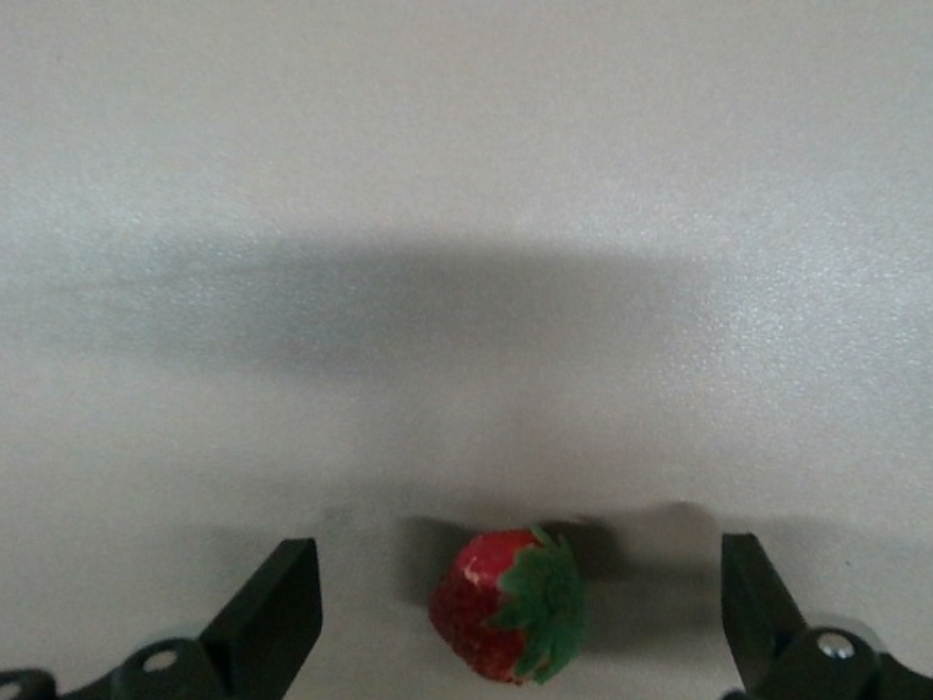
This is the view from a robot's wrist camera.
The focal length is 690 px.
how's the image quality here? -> it's a bit soft and grainy, with dim, uneven light and some shiny glare on the surface.
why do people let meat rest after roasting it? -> resting lets the juices settle back into the meat so it stays moist when you cut it.
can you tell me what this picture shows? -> a red strawberry with green leaves sits on a plain pale grey surface between two black gripper fingers.
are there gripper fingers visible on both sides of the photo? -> yes, both sides
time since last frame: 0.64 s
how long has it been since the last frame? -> 0.64 s
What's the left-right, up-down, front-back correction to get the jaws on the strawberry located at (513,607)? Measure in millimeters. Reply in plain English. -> Along the gripper's own axes, the strawberry located at (513,607) is offset from the fingertips by 1 millimetre to the left, 2 millimetres down and 21 millimetres back.
